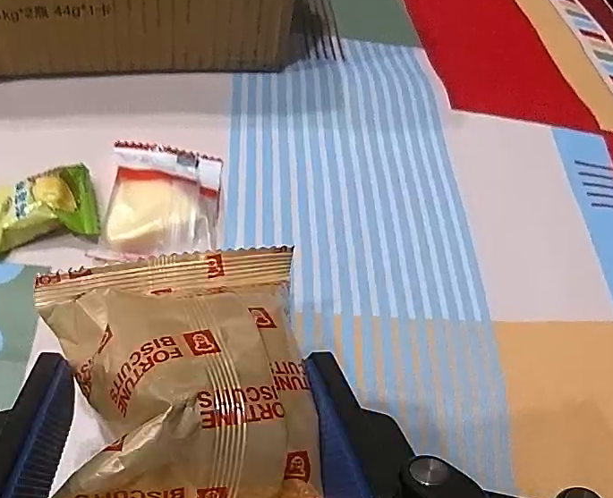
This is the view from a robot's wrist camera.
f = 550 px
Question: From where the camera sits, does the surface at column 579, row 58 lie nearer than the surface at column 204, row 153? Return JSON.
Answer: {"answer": false}

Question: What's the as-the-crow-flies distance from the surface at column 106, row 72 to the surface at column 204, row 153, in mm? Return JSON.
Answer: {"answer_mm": 68}

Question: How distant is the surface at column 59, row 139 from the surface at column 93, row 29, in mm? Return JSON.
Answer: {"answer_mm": 50}

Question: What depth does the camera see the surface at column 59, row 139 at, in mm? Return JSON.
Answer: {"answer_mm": 209}

